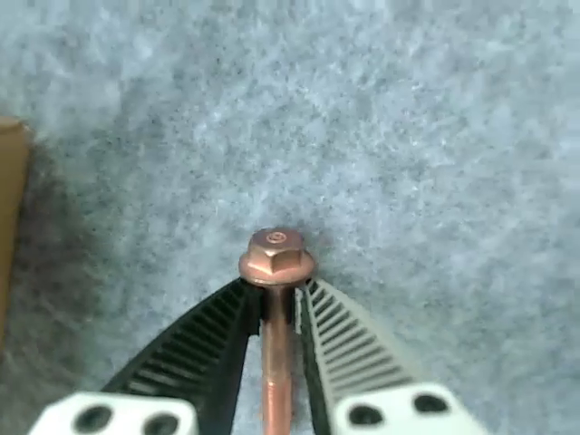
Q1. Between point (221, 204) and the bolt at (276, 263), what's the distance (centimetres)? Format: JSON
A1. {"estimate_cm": 2.5}

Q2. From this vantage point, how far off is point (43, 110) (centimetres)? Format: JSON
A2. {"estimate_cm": 11.2}

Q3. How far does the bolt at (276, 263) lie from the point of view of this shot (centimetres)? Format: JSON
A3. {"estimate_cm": 10.4}

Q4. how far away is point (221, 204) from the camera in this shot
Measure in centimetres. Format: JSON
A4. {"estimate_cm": 11.6}

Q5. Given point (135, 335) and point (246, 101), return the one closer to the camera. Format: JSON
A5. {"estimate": "point (246, 101)"}

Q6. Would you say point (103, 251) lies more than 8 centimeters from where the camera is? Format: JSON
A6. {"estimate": true}

